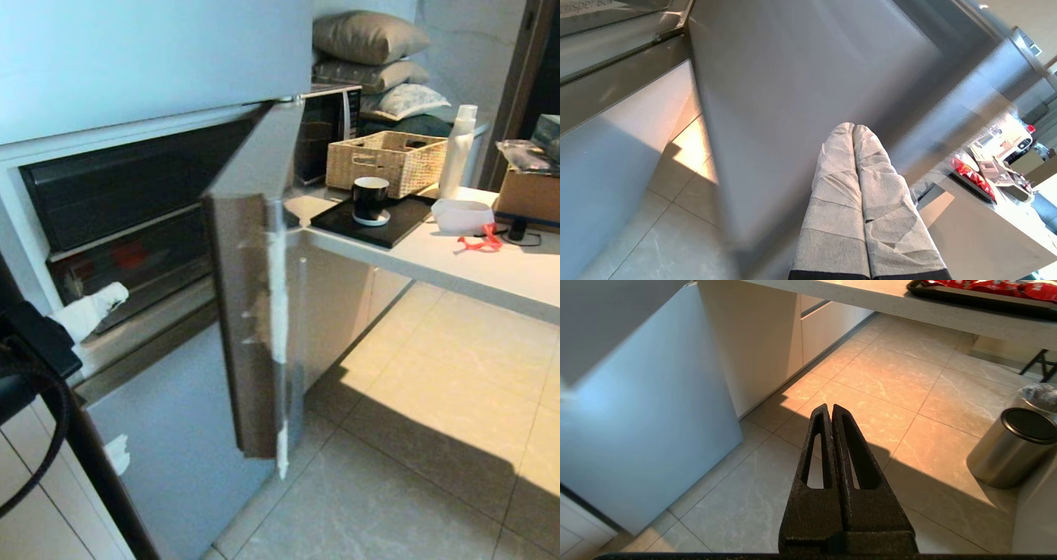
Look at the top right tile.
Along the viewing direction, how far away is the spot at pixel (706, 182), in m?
1.385 m.

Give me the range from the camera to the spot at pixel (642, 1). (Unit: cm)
64.4 cm.

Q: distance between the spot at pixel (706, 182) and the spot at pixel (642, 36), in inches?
33.7 in.

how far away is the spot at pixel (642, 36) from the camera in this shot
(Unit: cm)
64.3 cm.

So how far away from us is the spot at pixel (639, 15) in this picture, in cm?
64.6 cm.

